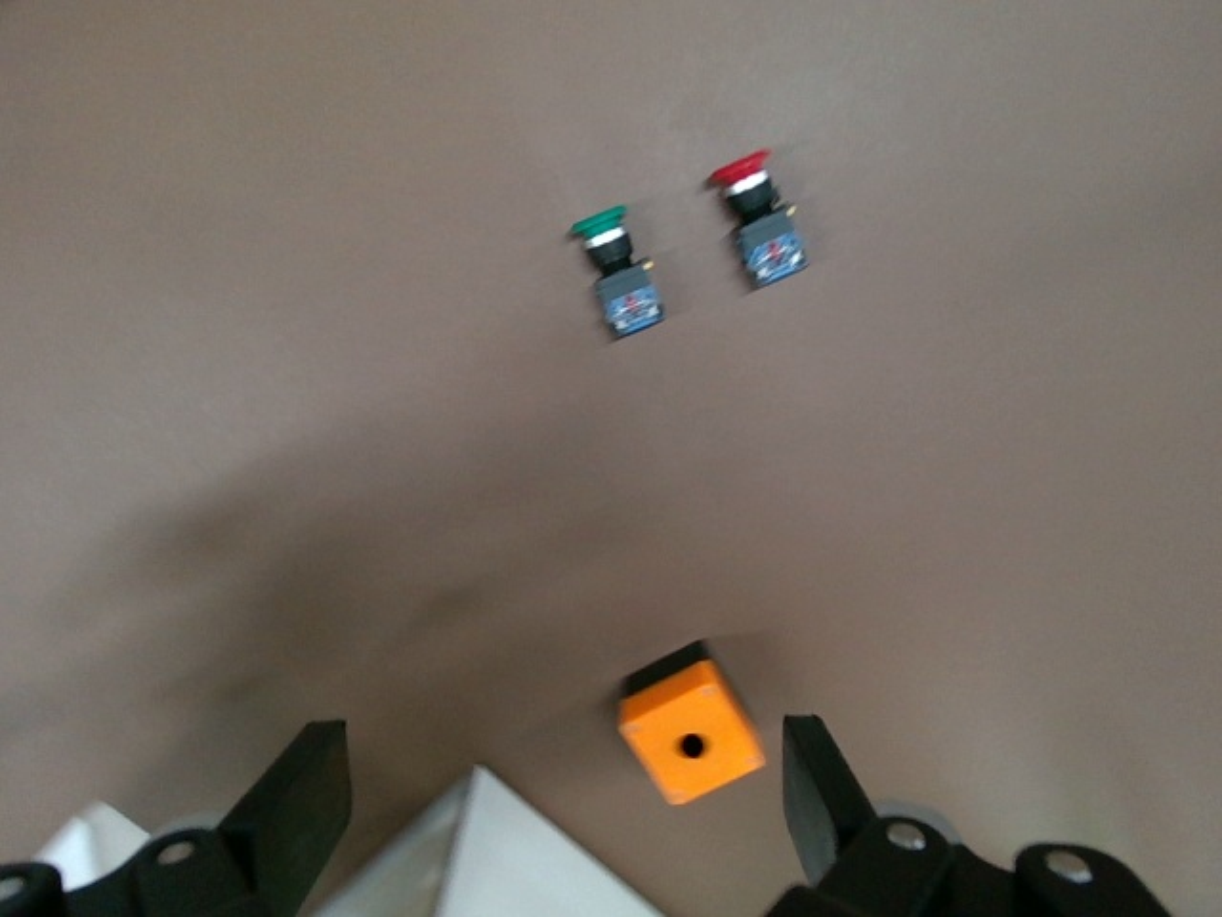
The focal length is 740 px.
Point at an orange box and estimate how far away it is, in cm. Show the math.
Position in the image: (690, 721)
Endpoints: (653, 665), (717, 787)
Apparent size = √((717 − 653)² + (787 − 665)²) = 138 px
True size ≈ 9.7 cm
Distance from the camera = focal length × true size ÷ apparent size = 740 × 9.7 ÷ 138 = 52.0 cm
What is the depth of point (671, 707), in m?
0.518
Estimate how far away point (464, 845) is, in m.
0.515
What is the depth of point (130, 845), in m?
0.366
